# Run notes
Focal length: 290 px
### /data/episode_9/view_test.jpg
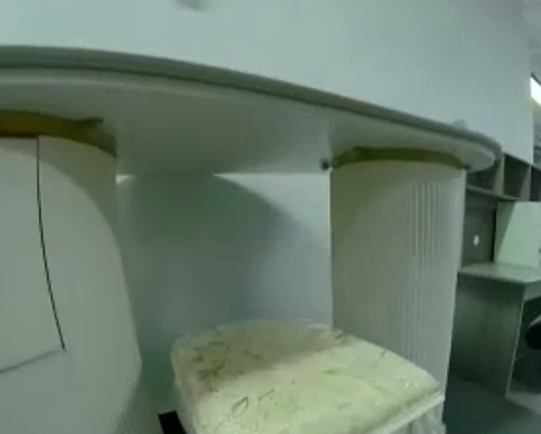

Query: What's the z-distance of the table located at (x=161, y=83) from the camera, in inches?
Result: about 11.9in
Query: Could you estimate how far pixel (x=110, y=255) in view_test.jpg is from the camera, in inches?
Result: about 16.6in
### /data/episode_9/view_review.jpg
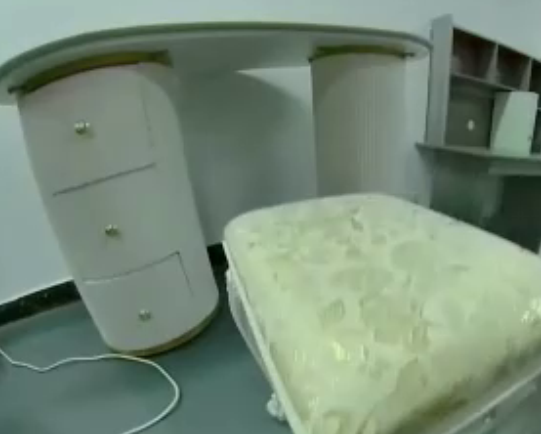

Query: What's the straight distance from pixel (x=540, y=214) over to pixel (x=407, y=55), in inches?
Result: about 49.1in
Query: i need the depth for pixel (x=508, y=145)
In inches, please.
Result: about 53.1in
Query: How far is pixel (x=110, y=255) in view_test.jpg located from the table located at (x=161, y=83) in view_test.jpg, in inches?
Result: about 9.5in
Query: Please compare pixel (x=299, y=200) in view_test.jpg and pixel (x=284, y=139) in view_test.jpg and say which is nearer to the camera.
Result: pixel (x=284, y=139) in view_test.jpg
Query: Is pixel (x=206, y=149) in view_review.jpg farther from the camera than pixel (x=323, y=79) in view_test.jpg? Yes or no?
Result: yes
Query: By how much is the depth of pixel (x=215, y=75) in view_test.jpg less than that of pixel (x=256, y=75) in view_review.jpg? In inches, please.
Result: 33.7in
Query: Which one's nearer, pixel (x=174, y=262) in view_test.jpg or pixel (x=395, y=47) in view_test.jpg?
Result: pixel (x=174, y=262) in view_test.jpg
